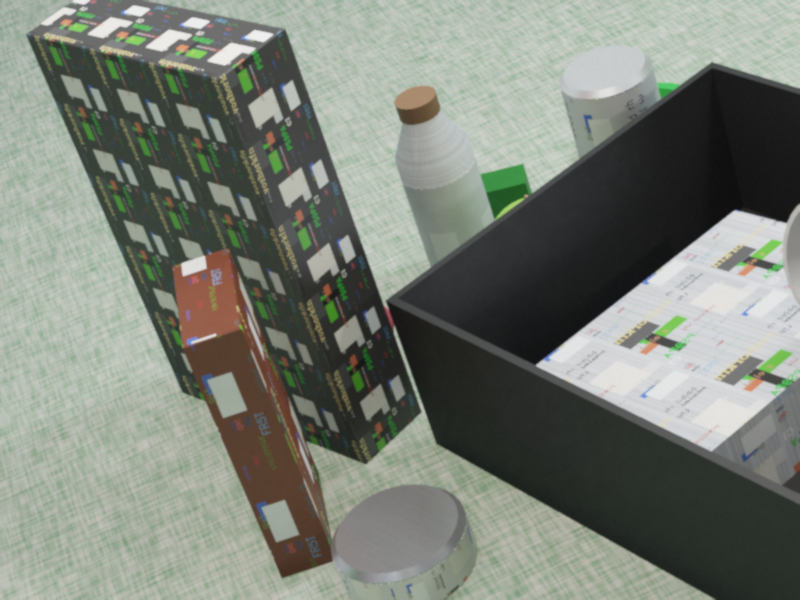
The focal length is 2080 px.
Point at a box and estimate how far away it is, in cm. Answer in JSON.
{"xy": [252, 411], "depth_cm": 122.7}
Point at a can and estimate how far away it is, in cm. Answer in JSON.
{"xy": [405, 545], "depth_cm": 123.8}
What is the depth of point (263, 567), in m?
1.31
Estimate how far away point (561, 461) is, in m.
1.23
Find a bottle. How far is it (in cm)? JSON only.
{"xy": [438, 174], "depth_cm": 144.6}
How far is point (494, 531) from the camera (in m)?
1.28
